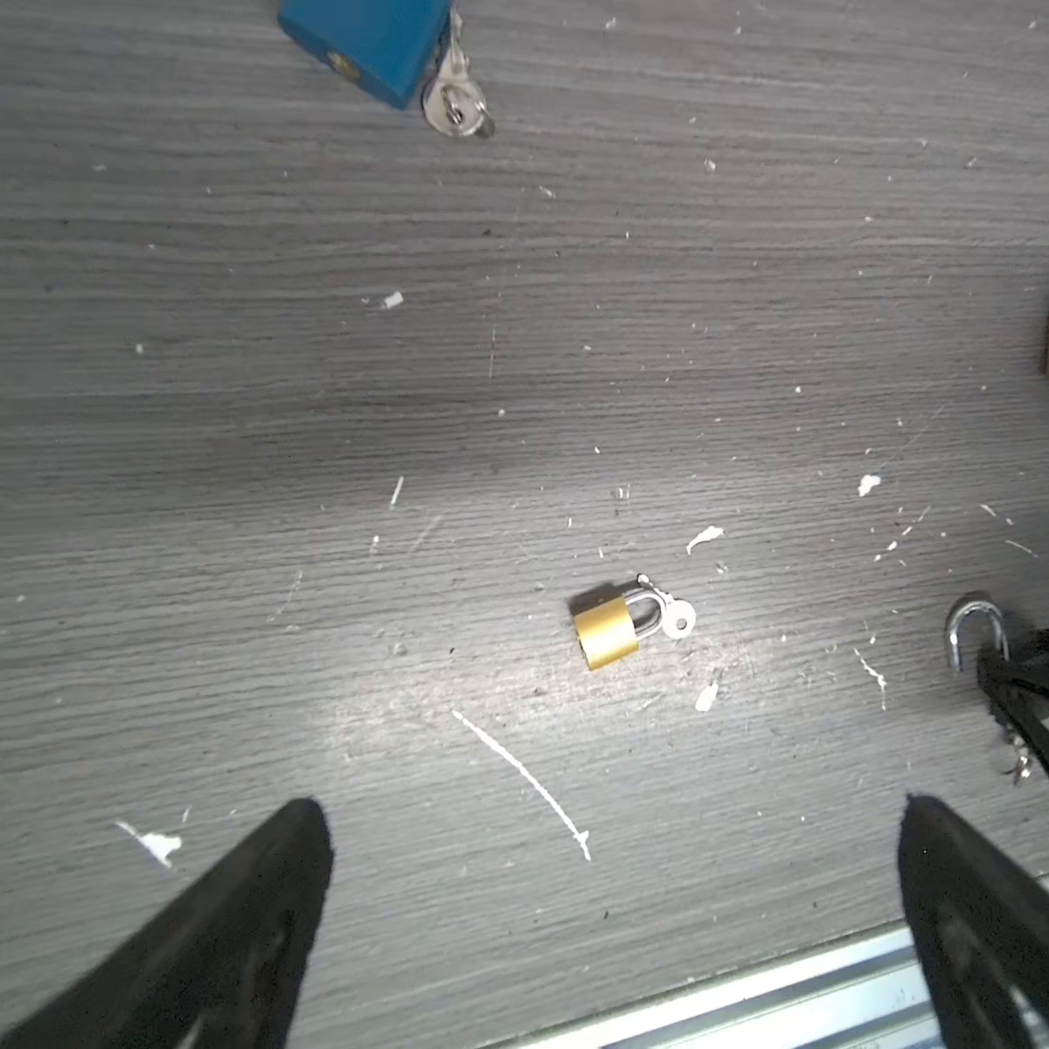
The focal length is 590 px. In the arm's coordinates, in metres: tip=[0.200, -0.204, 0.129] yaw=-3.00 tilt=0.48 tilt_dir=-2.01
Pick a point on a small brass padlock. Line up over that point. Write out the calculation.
Small brass padlock: pixel (603, 632)
Going straight down, the gripper lands at: (508, 629)
Offset right in the image ≈ 0.032 m
Offset up in the image ≈ -0.001 m
Image right, in the arm's axes = (cos(yaw), sin(yaw)) = (cos(-3.00), sin(-3.00)) = (-0.990, -0.141)
Image up, in the arm's axes = (-sin(yaw), cos(yaw)) = (0.141, -0.990)
Move = offset right × image right + offset up × image up = 0.032 × (-0.990, -0.141) + (-0.001) × (0.141, -0.990) = (-0.032, -0.004) m
Target = tip + move = (0.200, -0.204) + (-0.032, -0.004) = (0.168, -0.208) m
Distance to move = √((-0.032)² + (-0.004)²) = 0.032 m
Lined up before moving (within 0.02 m)? 0.032 ≥ 0.02, so no
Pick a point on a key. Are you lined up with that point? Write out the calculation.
Key: pixel (677, 619)
Going straight down, the gripper lands at: (508, 629)
Offset right in the image ≈ 0.065 m
Offset up in the image ≈ -0.001 m
Image right, in the arm's axes = (cos(yaw), sin(yaw)) = (cos(-3.00), sin(-3.00)) = (-0.990, -0.141)
Image up, in the arm's axes = (-sin(yaw), cos(yaw)) = (0.141, -0.990)
Move = offset right × image right + offset up × image up = 0.065 × (-0.990, -0.141) + (-0.001) × (0.141, -0.990) = (-0.064, -0.008) m
Target = tip + move = (0.200, -0.204) + (-0.064, -0.008) = (0.136, -0.212) m
Distance to move = √((-0.064)² + (-0.008)²) = 0.064 m
Lined up (within 0.02 m)? 0.064 ≥ 0.02, so no
